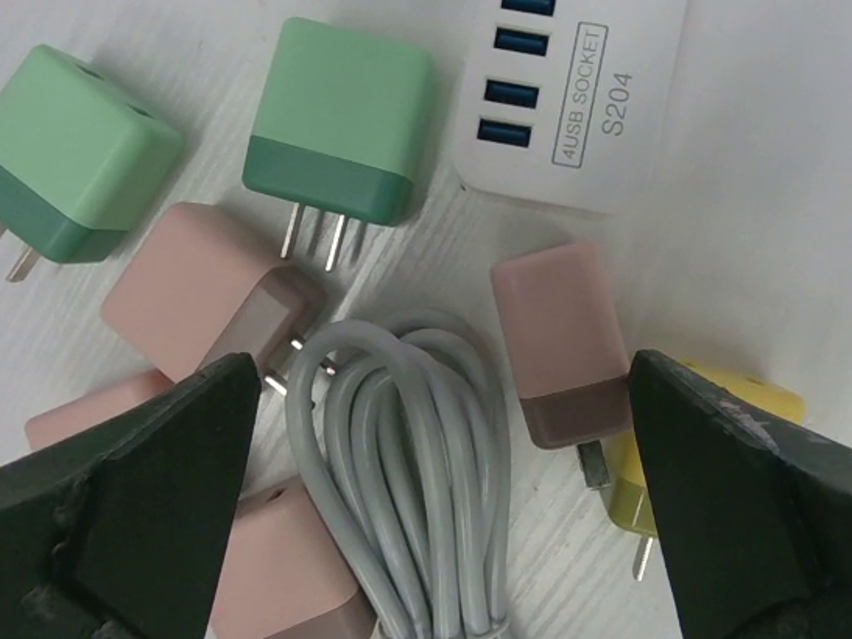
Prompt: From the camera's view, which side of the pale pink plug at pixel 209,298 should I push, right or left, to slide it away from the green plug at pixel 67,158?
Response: left

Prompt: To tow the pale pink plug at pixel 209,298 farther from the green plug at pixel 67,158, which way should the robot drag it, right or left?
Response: right

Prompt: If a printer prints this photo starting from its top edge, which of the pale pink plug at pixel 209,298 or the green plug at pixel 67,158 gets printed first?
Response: the green plug

